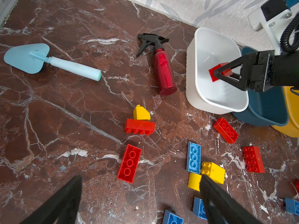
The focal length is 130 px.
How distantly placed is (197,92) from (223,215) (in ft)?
0.89

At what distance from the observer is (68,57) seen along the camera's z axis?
29.2 centimetres

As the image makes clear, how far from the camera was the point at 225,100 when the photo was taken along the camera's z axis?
1.347 ft

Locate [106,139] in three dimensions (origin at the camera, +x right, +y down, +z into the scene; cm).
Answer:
(-9.6, 5.6, 27.0)

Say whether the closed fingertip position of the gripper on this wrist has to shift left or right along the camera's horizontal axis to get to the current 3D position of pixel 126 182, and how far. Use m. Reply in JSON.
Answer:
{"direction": "left", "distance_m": 0.040}

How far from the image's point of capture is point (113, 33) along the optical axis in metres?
0.36

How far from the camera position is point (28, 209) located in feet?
0.64

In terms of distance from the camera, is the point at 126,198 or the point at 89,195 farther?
the point at 126,198

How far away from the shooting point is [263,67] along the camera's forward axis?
0.23 meters

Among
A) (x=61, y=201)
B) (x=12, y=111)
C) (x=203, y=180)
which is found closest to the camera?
(x=61, y=201)

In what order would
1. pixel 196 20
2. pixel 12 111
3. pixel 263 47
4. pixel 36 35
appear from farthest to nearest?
1. pixel 263 47
2. pixel 196 20
3. pixel 36 35
4. pixel 12 111

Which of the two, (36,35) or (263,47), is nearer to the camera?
(36,35)

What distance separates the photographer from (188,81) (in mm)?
354

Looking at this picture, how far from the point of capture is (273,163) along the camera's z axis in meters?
0.42

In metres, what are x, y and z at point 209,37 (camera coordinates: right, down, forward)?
(0.191, -0.226, 0.422)

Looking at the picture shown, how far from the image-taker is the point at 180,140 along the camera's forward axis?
333mm

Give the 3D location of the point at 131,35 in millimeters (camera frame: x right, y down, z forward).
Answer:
(-58, -220, 379)

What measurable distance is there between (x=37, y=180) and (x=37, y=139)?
6.9 centimetres

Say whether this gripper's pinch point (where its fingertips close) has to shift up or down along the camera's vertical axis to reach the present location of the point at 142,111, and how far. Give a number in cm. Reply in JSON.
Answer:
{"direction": "up", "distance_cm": 5.1}

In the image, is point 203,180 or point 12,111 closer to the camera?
point 203,180

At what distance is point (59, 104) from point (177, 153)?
0.964ft

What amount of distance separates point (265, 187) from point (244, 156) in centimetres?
9.7

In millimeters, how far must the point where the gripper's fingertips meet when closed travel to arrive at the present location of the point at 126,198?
198

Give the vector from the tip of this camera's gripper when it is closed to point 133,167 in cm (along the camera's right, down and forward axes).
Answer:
(-2.6, 5.5, 16.0)

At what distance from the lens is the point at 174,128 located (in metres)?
0.34

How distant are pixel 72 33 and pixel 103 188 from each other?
0.36m

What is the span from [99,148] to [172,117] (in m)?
0.20
